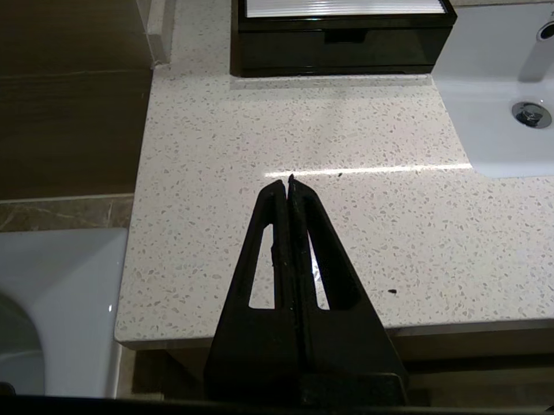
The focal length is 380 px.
The spot at <475, 40> lies at roughly 56.5 centimetres from the camera.
The vector from the spot at <475, 40> to the spot at <62, 315> has a length of 71.3 centimetres.
The spot at <314, 63> is at a depth of 40.7 centimetres.
For the spot at <447, 174> versus the spot at <60, 217>, the deeper object is the spot at <60, 217>.
The spot at <62, 315> has a depth from the camera of 49.6 centimetres.
The actual distance between the spot at <60, 217> and the spot at <447, 174> is close to 58.4 centimetres.
